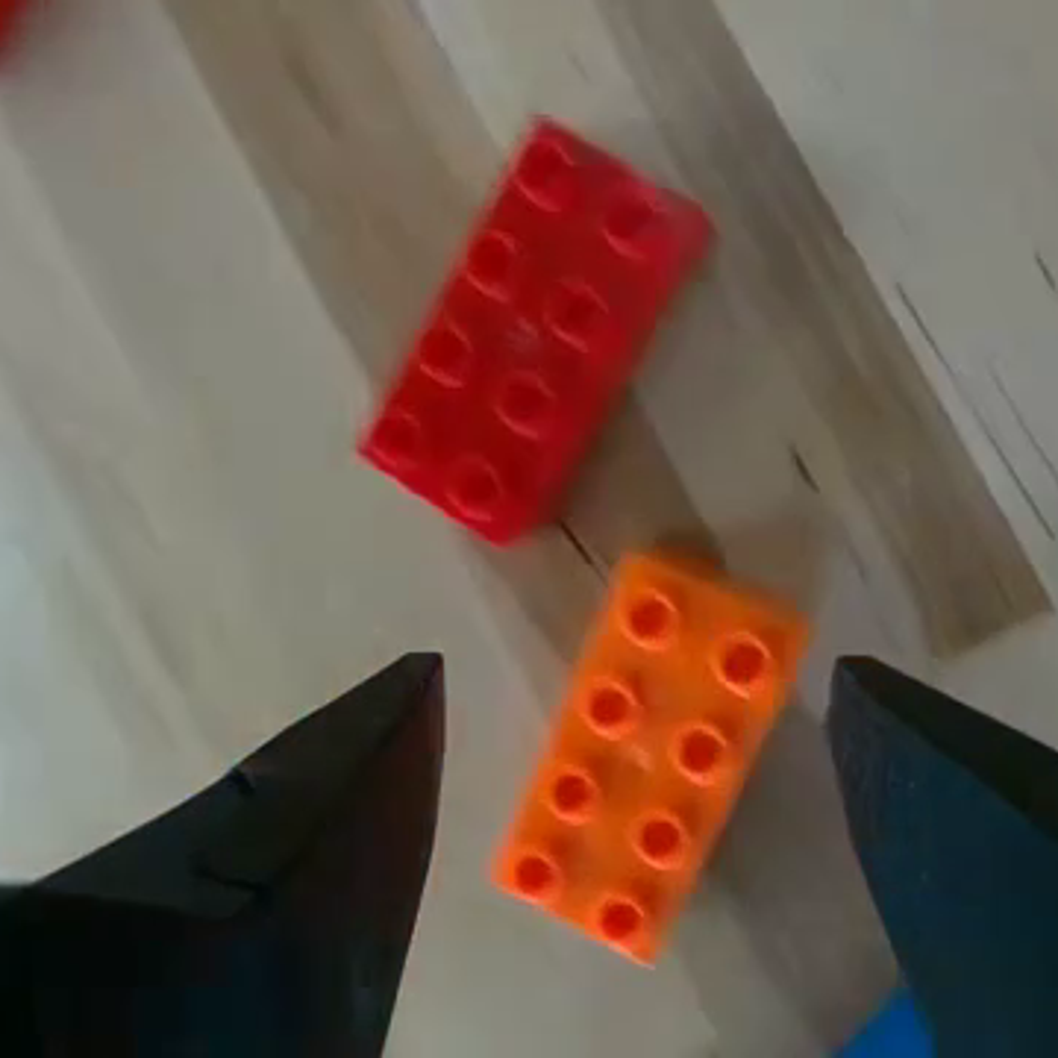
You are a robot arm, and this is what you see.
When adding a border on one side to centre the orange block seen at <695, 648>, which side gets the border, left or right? right
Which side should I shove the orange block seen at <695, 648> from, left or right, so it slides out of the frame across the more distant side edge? right
